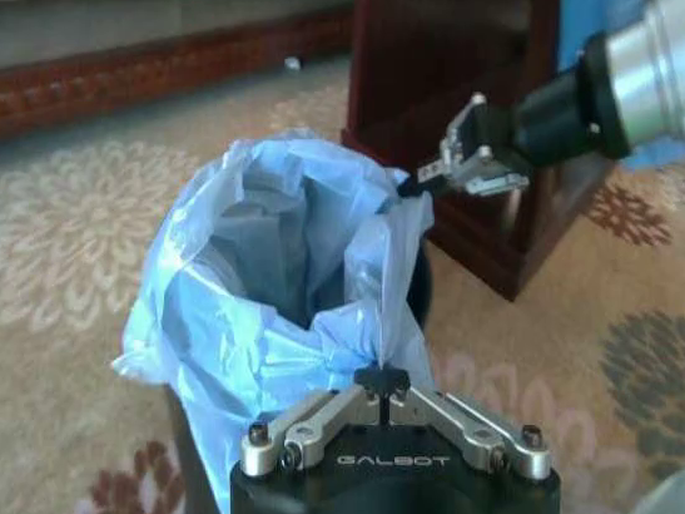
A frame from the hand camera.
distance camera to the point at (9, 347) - 57 cm
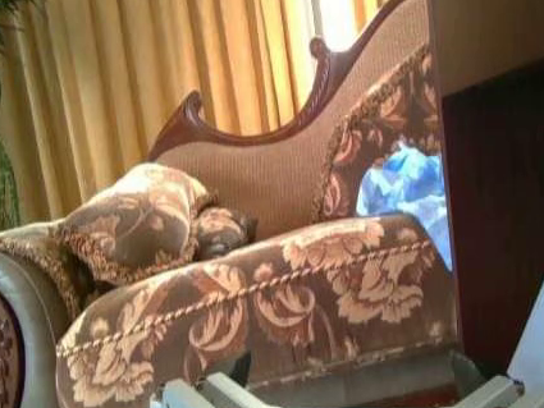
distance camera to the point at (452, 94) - 51 cm
